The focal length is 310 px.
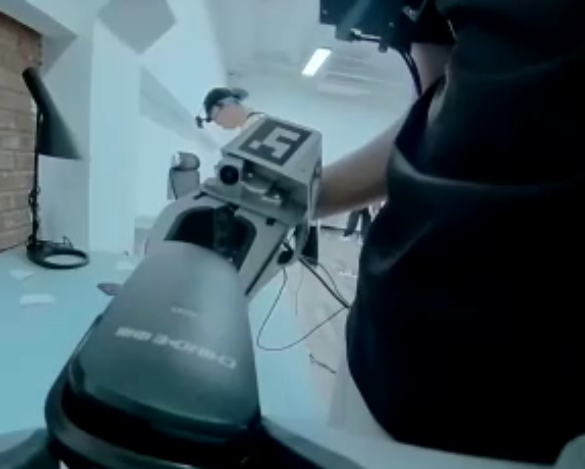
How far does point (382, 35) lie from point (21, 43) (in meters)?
0.879

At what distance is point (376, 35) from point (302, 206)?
260 mm

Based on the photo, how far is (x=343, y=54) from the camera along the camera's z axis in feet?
14.996

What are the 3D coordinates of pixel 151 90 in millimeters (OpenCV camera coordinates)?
(-718, -841, 1555)

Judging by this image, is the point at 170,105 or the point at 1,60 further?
the point at 170,105

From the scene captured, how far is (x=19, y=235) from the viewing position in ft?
2.132

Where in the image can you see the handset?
[172, 345]

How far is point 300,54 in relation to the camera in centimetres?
448.6

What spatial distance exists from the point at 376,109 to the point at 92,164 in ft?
15.614

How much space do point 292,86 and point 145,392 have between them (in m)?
5.082

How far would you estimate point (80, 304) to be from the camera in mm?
450

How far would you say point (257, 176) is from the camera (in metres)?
0.285

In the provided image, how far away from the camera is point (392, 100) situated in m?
4.863

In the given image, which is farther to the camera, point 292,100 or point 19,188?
point 292,100

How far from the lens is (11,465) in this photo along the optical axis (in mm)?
44

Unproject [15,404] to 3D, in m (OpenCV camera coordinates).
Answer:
(-0.276, 0.186, 0.203)

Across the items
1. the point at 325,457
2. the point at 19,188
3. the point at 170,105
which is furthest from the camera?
the point at 170,105

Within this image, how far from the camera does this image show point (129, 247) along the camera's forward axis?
1085 millimetres
